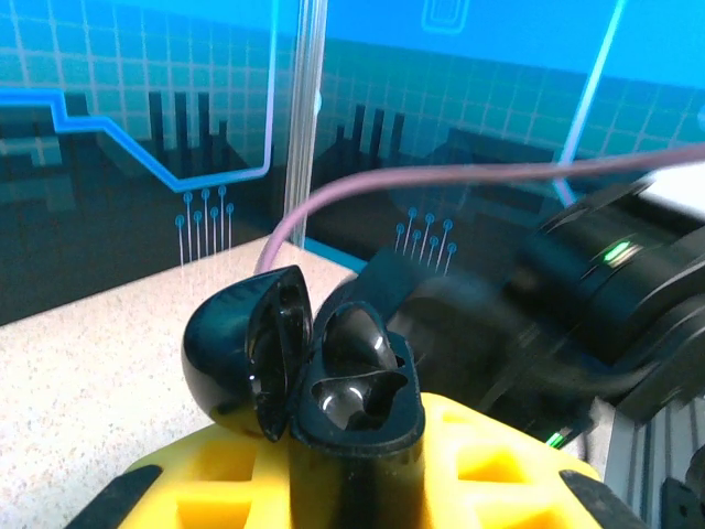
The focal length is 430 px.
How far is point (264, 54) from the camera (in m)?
0.77
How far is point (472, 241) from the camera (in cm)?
76.3
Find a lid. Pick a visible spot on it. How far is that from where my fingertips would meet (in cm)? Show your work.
Where the fingertips would meet: pixel (358, 421), depth ≈ 9.3 cm
Lid: pixel (248, 335), depth ≈ 6.3 cm
Forward = object depth − fingertip depth = 6.3 − 9.3 = -3.0 cm
Right of the fingertips ≈ -1.7 cm
Down from the fingertips ≈ -2.4 cm
Straight-line distance = √(forward² + right² + down²) = √((-3.0)² + (-1.7)² + (-2.4)²) = 4.2 cm
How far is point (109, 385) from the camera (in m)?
0.50
